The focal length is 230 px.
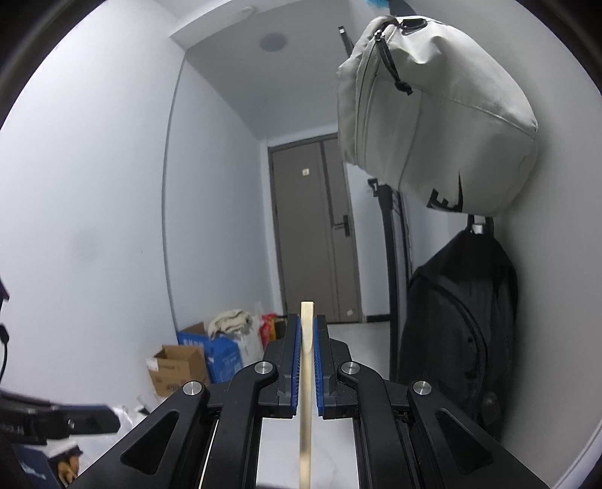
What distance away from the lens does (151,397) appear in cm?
77.4

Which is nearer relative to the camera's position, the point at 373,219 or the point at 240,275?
the point at 240,275

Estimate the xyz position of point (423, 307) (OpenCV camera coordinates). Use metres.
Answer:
(0.151, 0.061, 0.270)

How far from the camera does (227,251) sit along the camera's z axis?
68.04 inches

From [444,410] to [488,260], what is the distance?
241 mm

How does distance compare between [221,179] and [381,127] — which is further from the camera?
[221,179]

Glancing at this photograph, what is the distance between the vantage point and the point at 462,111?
143 mm

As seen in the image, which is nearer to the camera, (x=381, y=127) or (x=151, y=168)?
(x=381, y=127)

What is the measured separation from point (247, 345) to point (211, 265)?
1.980ft

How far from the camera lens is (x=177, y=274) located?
1201 millimetres

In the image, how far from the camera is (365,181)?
2158mm

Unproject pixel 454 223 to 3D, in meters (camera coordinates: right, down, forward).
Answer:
(0.347, -0.089, 0.464)

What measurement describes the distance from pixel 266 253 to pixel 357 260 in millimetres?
926

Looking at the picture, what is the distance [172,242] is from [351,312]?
176.4 centimetres

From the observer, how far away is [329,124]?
2.23m

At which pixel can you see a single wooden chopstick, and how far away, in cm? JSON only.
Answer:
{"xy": [305, 394], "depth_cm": 10.9}

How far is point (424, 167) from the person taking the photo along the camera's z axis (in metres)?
0.20

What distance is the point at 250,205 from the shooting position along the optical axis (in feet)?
7.04
